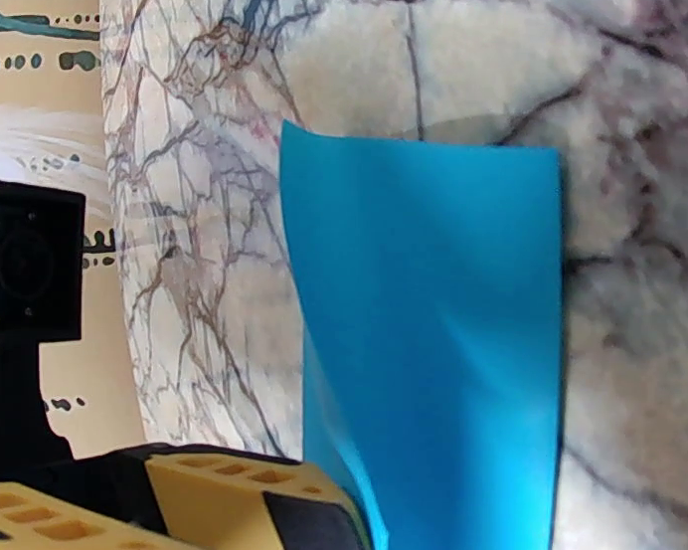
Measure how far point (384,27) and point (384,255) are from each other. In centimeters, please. Roughly 5.0 centimeters.
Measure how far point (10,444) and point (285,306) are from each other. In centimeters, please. Roughly 9.9 centimeters.
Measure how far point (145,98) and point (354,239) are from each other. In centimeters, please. Roughly 28.5 centimeters.
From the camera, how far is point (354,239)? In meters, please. Roughly 0.155 meters.
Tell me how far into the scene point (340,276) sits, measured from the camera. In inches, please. Roughly 6.4 inches.
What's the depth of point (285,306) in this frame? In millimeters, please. Roughly 218 millimeters.
